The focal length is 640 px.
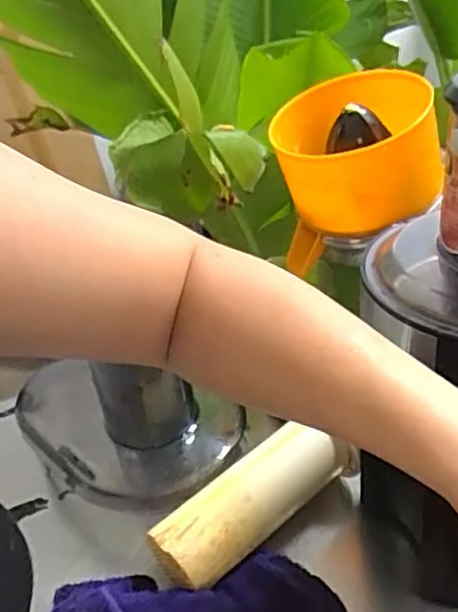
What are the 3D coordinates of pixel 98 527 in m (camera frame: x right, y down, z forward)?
(-0.125, 0.222, 0.666)

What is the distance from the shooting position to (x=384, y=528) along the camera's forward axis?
1.845ft

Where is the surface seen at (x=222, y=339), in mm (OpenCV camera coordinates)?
(-1, 17, 323)

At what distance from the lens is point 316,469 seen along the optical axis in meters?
0.579

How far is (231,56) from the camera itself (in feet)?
2.745

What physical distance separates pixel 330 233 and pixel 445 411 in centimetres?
37.5

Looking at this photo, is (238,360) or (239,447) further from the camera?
(239,447)

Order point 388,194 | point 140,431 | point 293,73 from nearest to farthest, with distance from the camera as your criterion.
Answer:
point 388,194
point 140,431
point 293,73

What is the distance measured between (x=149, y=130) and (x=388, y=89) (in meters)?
0.277

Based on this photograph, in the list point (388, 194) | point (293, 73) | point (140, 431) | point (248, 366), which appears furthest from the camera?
point (293, 73)

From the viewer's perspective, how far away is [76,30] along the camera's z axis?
2.303 ft

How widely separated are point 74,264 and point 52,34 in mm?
529

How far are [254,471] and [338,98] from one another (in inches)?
15.24

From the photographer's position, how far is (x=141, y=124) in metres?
0.757

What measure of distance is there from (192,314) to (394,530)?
1.147 ft

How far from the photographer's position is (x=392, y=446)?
0.911 feet

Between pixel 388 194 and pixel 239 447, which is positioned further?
pixel 239 447

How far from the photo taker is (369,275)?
435 millimetres

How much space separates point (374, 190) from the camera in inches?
22.45

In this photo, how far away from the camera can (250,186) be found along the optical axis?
70.0 centimetres

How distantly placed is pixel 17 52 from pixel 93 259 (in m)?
0.580

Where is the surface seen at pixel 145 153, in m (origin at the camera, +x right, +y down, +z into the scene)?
(-0.073, -0.142, 0.641)
